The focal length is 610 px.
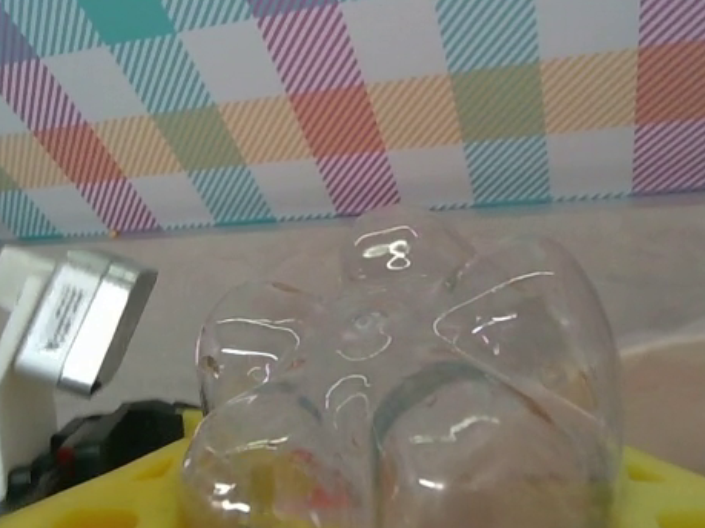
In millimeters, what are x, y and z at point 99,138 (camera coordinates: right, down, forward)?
(-308, -153, 751)

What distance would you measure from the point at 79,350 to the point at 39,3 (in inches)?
22.35

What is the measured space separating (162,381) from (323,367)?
0.620 metres

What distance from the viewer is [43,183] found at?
836 mm

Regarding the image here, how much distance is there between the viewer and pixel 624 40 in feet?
1.719

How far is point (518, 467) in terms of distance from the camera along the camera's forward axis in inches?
2.48

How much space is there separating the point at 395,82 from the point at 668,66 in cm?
25.9

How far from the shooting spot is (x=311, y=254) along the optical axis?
0.720 metres

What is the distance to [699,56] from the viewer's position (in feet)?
1.704

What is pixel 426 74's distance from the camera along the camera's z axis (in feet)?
1.940

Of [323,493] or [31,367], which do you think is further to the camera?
[31,367]

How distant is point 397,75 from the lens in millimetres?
600

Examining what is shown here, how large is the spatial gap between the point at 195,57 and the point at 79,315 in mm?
505

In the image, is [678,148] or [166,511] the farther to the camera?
[678,148]

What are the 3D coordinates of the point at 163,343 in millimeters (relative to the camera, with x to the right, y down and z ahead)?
(-211, 88, 692)

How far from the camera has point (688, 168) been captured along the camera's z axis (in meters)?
0.611

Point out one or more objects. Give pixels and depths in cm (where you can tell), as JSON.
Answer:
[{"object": "checked wall", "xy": [444, 36], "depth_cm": 55.7}, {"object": "clear bottle", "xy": [398, 405]}]

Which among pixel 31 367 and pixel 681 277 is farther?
pixel 681 277
